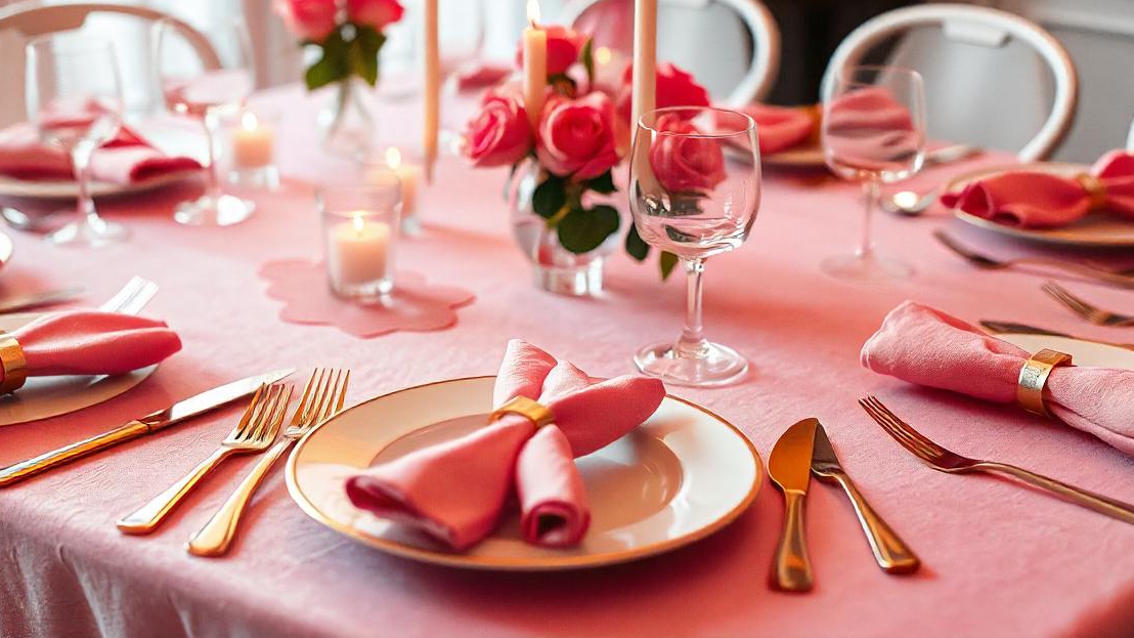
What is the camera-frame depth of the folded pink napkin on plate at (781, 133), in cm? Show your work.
Opposite edges: (747, 114), (816, 114)
Actual span across the view ≈ 8.8 cm
Apparent span = 816 − 747 = 69 px
Focal length ≈ 1360 px
Distance = focal length × actual span / apparent span = 1360 × 8.8 / 69 = 173.4 cm
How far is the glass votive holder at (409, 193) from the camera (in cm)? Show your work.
Opposite edges: (377, 152), (419, 235)
Actual span across the view ≈ 10.5 cm
Apparent span = √((419 − 377)² + (235 − 152)²) = 93 px
Distance = focal length × actual span / apparent span = 1360 × 10.5 / 93 = 153.5 cm
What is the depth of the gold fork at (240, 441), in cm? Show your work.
Opposite edges: (133, 535), (293, 384)
Actual span across the view ≈ 15.9 cm
Apparent span = √((293 − 133)² + (535 − 384)²) = 220 px
Distance = focal length × actual span / apparent span = 1360 × 15.9 / 220 = 98.3 cm
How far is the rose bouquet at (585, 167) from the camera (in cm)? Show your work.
Opposite edges: (623, 72), (542, 285)
Actual span across the view ≈ 21.2 cm
Apparent span = √((623 − 542)² + (285 − 72)²) = 228 px
Distance = focal length × actual span / apparent span = 1360 × 21.2 / 228 = 126.5 cm
